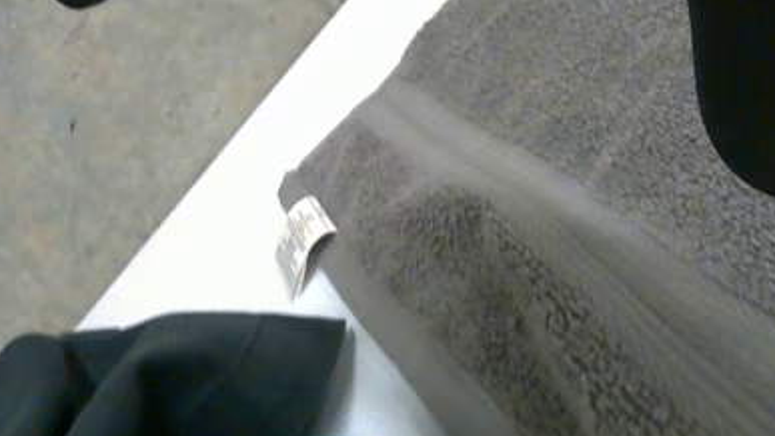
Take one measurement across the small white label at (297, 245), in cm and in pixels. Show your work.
Actual size: about 4.2 cm
Endpoints: (282, 274), (321, 204)
Apparent size = sqrt((321 - 282)^2 + (274 - 204)^2) = 80 px
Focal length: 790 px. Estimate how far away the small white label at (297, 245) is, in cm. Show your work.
Depth = focal length * actual size / apparent size = 790 * 4.2 / 80 = 41.5 cm
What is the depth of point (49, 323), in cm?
59.3
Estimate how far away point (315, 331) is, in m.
0.299
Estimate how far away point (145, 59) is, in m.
0.595
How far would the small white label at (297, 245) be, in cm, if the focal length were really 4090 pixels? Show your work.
Depth = focal length * actual size / apparent size = 4090 * 4.2 / 80 = 214.7 cm
